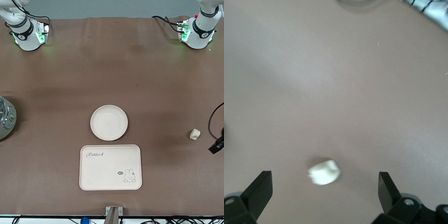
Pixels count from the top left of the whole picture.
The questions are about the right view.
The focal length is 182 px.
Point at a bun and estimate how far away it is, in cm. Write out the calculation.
Pixel: (324, 173)
Opposite edges: (312, 180), (337, 165)
Span in the image = sqrt((337 - 312)^2 + (180 - 165)^2) = 29 px
True span ≈ 6.5 cm
Depth = focal length * true span / span in the image = 182 * 6.5 / 29 = 40.8 cm
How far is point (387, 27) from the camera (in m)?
0.366
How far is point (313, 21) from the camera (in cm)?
37.2
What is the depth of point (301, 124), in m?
0.388
